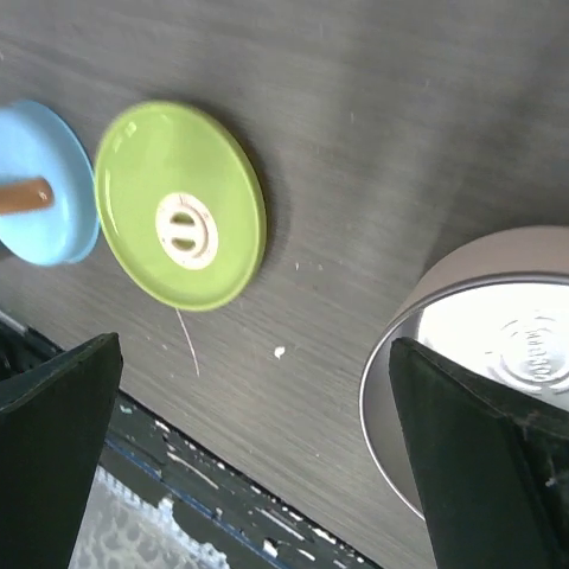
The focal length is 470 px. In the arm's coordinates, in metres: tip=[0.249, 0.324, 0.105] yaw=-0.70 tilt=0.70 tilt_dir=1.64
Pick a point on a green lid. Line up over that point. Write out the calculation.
Green lid: pixel (181, 204)
Where the gripper would land: (357, 260)
Error right in the image ≈ -0.096 m
Error up in the image ≈ 0.020 m
Image right, in the arm's axes = (cos(yaw), sin(yaw)) = (cos(-0.70), sin(-0.70)) = (0.765, -0.644)
Image up, in the arm's axes = (-sin(yaw), cos(yaw)) = (0.644, 0.765)
Move = error right · image right + error up · image up = -0.096 · (0.765, -0.644) + 0.020 · (0.644, 0.765) = (-0.061, 0.077) m
Target = tip + move = (0.249, 0.324) + (-0.061, 0.077) = (0.188, 0.401) m
Length of the move = √((-0.061)² + 0.077²) = 0.098 m
Lined up before the move (within 0.02 m)? 0.098 ≥ 0.02, so no
